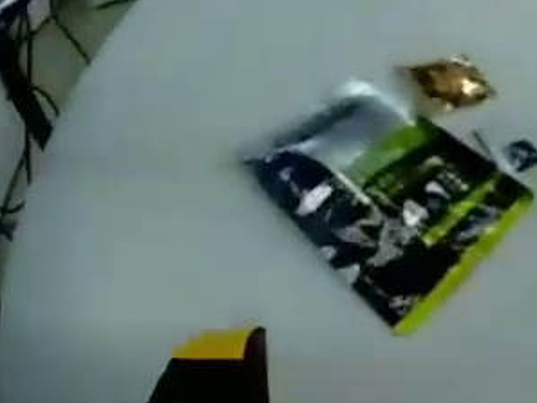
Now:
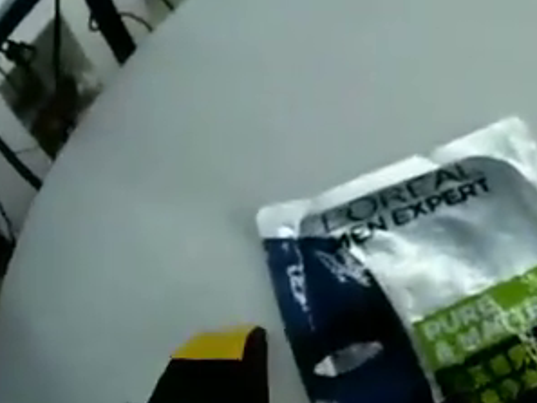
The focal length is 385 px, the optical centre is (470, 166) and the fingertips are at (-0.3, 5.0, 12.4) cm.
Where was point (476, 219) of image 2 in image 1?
[358, 122]
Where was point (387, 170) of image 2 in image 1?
[301, 112]
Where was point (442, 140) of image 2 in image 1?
[324, 91]
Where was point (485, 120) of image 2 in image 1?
[348, 78]
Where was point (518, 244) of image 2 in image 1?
[384, 128]
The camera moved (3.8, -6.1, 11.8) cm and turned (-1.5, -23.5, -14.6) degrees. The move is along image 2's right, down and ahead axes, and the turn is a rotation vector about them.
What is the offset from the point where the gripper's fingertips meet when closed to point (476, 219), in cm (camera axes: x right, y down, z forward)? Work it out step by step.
Same point in image 1: (358, 122)
Lens distortion: small
With the camera's turn undone = (358, 122) rotated by (1.5, 23.5, 14.6) degrees = (533, 107)
Shift in y = 107 - 219 = -112 px
Pixels from centre = 107 - 166 = -59 px
Depth = (focal length * move down - pixels from centre * move ahead) / shift = (385 * (-6.1) - (-59) * 11.8) / (-112) = (-2348.5 - (-696.2)) / (-112) = -1652.3 / (-112) = 14.8 cm
Right of the camera = (x - centre x) * depth / focal length = (476 - 470) * 14.8 / 385 = 0.2 cm
Down from the camera = (y - centre y) * depth / focal length = (219 - 166) * 14.8 / 385 = 2.0 cm
From the fingertips = (right, down, depth) - fingertips = (0.2, 2.0, 14.8) - (-0.3, 5.0, 12.4) = (0.5, -3.0, 2.4) cm
Would closing now pinch that exact spot? no
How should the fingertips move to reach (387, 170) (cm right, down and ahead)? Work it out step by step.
Same point in image 1: (301, 112)
Lens distortion: too large to triangulate
Depth by eye ~ 15.5 cm
Right of the camera = (x - centre x) * depth / focal length = (387 - 470) * 15.5 / 385 = -3.3 cm
Down from the camera = (y - centre y) * depth / focal length = (170 - 166) * 15.5 / 385 = 0.2 cm
From the fingertips = (right, down, depth) - fingertips = (-3.3, 0.2, 15.5) - (-0.3, 5.0, 12.4) = (-3.0, -4.8, 3.1) cm
Would closing now pinch that exact spot? no
